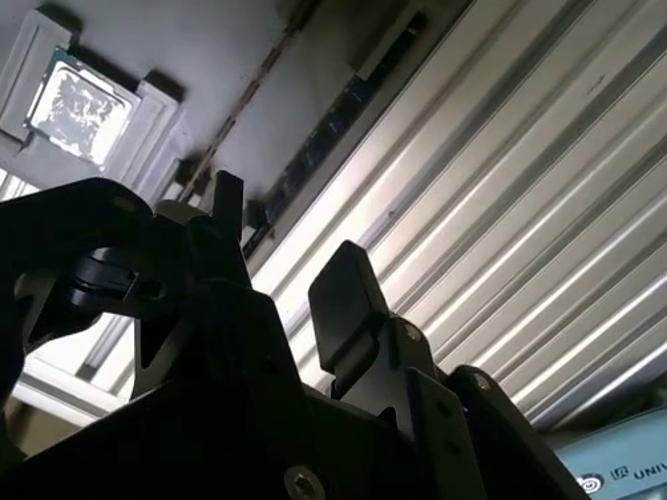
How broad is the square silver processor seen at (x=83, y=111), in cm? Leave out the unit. 3.5
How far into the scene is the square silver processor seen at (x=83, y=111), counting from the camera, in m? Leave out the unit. 0.210
